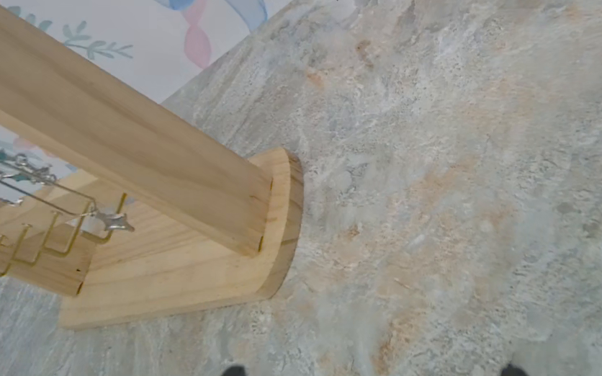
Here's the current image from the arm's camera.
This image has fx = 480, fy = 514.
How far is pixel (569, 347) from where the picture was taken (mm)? approximately 172 mm
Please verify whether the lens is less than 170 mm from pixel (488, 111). no
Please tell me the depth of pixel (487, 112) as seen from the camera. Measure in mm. approximately 232 mm
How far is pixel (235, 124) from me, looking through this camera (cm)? approximately 40.0 cm
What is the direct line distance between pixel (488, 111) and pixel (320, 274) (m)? approximately 0.121 m
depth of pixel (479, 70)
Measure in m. approximately 0.244 m
